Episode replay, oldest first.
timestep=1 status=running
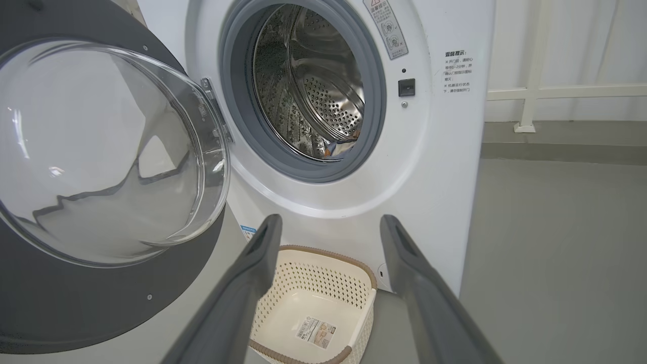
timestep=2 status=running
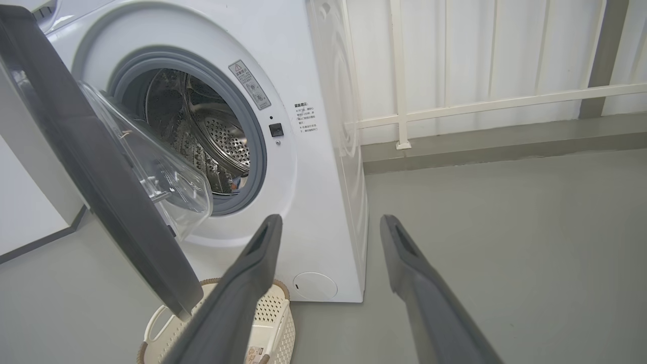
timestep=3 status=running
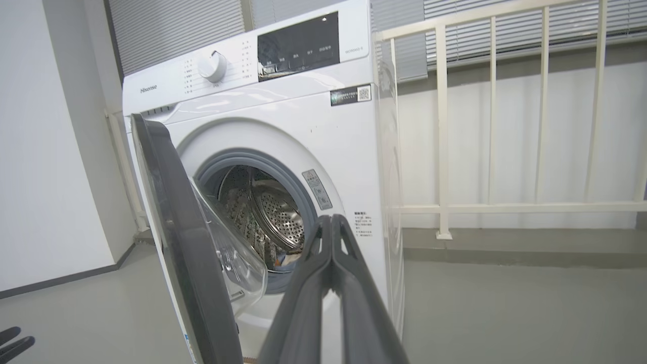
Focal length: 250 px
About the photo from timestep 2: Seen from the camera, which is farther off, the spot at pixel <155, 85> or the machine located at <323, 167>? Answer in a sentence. Comparing the machine located at <323, 167> and the spot at pixel <155, 85>, the more distant object is the spot at pixel <155, 85>.
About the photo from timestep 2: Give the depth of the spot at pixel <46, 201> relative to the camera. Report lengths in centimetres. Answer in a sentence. The camera sees the spot at pixel <46, 201> at a depth of 126.5 cm.
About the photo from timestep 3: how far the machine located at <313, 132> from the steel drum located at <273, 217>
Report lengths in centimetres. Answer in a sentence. The distance from the machine located at <313, 132> to the steel drum located at <273, 217> is 49.0 cm.
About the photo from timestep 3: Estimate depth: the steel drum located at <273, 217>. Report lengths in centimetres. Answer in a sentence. Relative to the camera, the steel drum located at <273, 217> sits at a depth of 84.0 cm.
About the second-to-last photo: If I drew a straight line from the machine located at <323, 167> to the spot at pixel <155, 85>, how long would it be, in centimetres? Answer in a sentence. The distance from the machine located at <323, 167> to the spot at pixel <155, 85> is 41.4 cm.
